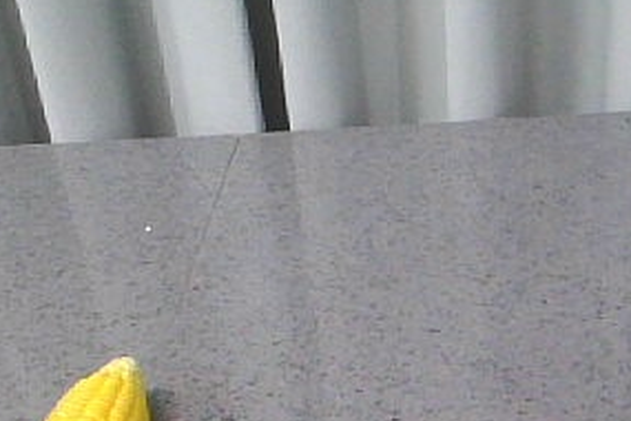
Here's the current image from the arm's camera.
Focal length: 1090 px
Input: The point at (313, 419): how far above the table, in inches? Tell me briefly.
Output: It's 0.0 inches up.
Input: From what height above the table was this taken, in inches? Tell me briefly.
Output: The camera is at 11.9 inches.
